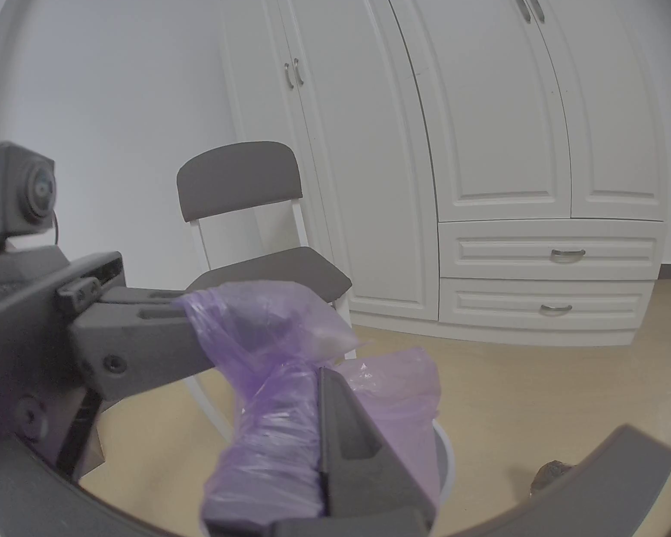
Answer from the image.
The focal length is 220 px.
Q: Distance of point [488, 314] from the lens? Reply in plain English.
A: Seen from the camera, point [488, 314] lies at a depth of 677 millimeters.
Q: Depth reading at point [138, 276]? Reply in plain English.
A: From the look of it, point [138, 276] is 731 millimeters from the camera.
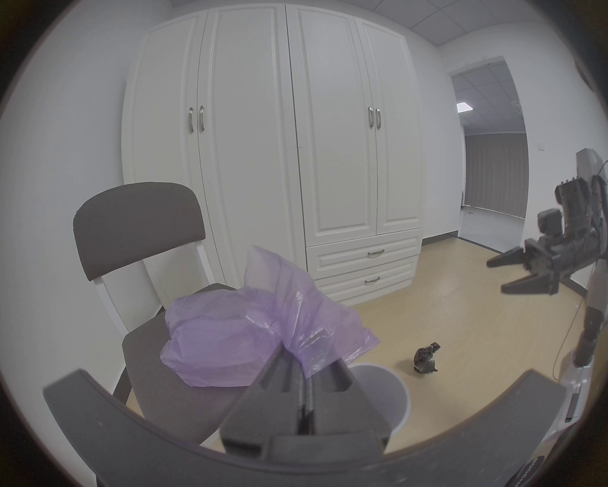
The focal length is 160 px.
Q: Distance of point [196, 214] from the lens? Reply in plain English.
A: Seen from the camera, point [196, 214] lies at a depth of 473 millimeters.
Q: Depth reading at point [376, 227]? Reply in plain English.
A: From the look of it, point [376, 227] is 835 millimeters from the camera.
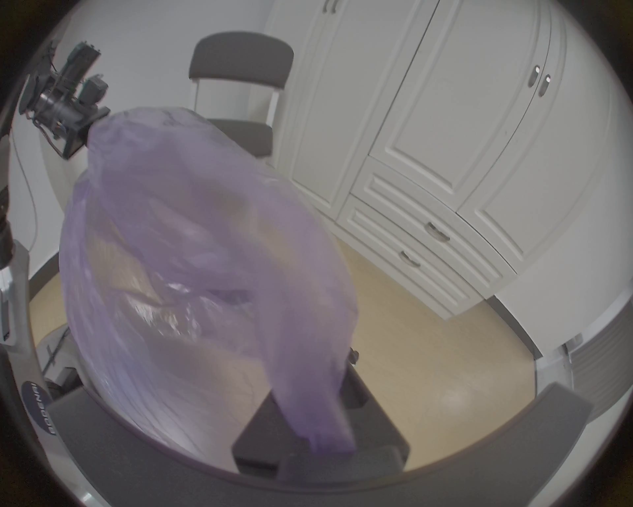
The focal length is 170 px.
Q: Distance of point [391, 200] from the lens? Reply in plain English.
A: Seen from the camera, point [391, 200] lies at a depth of 638 millimeters.
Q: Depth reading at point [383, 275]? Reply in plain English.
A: From the look of it, point [383, 275] is 840 millimeters from the camera.
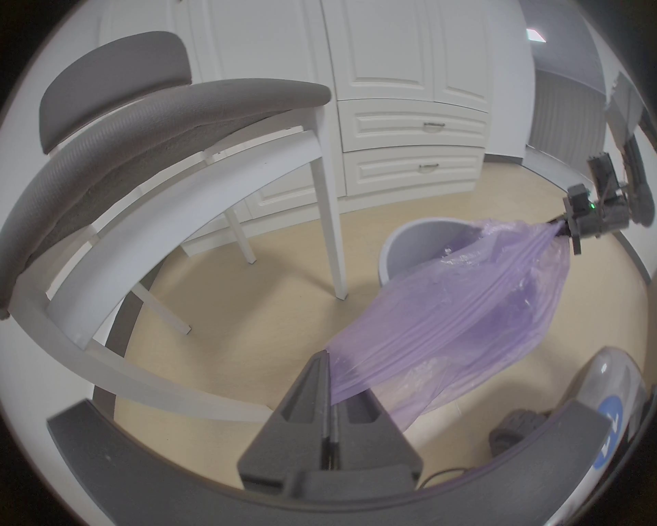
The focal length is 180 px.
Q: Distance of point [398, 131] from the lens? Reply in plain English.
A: Seen from the camera, point [398, 131] lies at a depth of 550 millimeters.
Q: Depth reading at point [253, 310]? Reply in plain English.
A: From the look of it, point [253, 310] is 475 millimeters from the camera.
